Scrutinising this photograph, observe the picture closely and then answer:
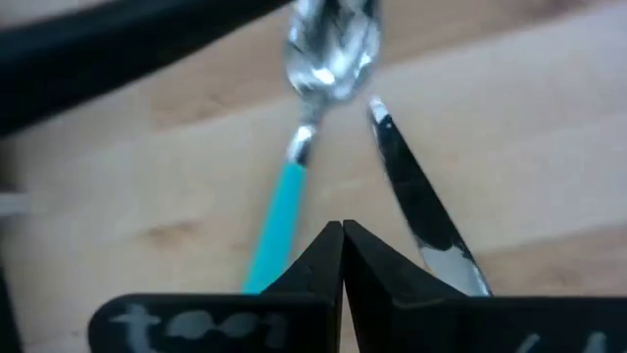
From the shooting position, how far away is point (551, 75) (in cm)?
13.6

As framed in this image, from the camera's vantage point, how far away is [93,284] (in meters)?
0.167

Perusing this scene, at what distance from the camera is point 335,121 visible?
0.485ft

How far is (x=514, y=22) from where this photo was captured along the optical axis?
136mm

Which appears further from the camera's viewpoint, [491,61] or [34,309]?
[34,309]

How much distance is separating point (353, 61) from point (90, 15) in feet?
0.435

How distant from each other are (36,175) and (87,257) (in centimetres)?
5.2

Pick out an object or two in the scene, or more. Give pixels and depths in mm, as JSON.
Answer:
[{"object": "spoon", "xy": [306, 118], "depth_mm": 149}, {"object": "knife", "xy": [421, 211], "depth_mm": 145}]

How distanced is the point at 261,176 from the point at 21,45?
138 mm

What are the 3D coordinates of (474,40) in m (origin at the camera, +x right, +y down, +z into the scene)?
(0.070, -0.061, 0.139)

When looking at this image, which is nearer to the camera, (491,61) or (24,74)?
(491,61)

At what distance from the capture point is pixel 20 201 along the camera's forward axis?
0.168m

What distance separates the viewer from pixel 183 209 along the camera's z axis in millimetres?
159

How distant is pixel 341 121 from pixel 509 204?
84 millimetres

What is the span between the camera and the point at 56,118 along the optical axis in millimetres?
165

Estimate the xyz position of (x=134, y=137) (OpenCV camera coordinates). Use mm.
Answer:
(-92, -21, 160)

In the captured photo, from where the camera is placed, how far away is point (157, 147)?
0.159 meters
